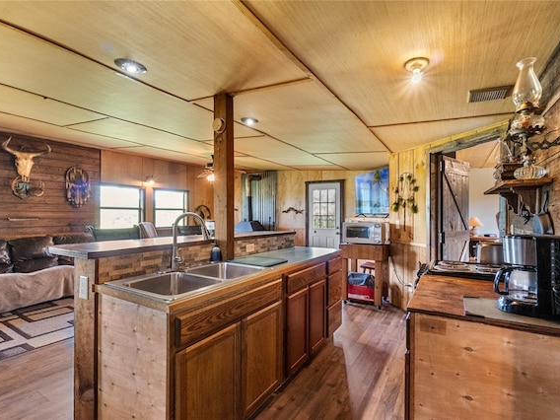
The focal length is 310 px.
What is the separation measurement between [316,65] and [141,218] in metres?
5.34

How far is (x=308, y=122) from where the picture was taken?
3.20 metres

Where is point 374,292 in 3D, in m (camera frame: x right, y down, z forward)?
(1.36, 1.19, 4.38)

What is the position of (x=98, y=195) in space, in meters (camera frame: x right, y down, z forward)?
(-3.23, -0.25, 5.53)

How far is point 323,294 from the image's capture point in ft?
9.75

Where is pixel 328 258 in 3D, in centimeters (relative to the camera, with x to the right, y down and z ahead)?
(49, 49, 308)

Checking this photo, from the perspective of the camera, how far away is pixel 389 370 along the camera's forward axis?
2.64 metres

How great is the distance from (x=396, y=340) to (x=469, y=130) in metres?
2.39

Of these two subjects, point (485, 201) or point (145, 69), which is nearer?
point (145, 69)

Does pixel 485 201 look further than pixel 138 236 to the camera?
Yes

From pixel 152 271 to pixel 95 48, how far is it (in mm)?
1397

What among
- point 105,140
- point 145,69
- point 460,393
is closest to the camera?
point 460,393

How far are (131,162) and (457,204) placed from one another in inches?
220

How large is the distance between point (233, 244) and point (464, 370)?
1820 millimetres

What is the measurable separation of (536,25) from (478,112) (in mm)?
1353

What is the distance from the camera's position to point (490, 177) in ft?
22.0

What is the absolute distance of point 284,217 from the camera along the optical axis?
7308 mm

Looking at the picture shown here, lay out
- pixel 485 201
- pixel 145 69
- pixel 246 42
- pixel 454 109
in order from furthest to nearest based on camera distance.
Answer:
pixel 485 201 > pixel 454 109 > pixel 145 69 > pixel 246 42

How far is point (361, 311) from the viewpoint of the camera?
166 inches

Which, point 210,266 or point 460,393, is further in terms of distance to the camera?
point 210,266

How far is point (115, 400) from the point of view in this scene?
5.47 feet

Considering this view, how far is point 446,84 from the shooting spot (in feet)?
6.89

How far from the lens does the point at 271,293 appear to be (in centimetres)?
218
